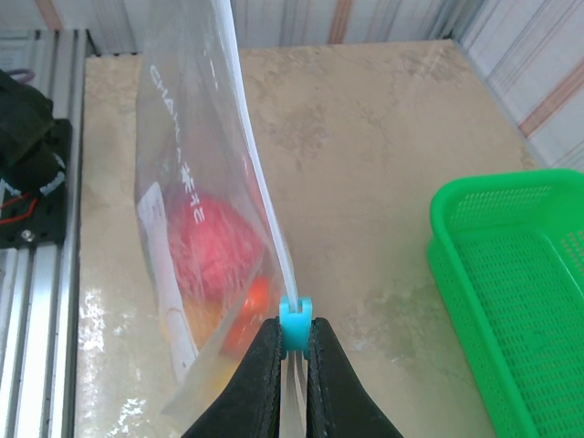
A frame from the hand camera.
(1) Please give distance of the surface at [528, 121] from the surface at [41, 220].
(a) 270mm
(b) 788mm
(c) 462mm
Solution: b
(2) Need to know the nearer one: the surface at [45, 275] or the surface at [508, 72].
(a) the surface at [508, 72]
(b) the surface at [45, 275]
Solution: b
(3) Give me the depth of the surface at [112, 66].
(a) 172mm
(b) 320mm
(c) 593mm
Solution: c
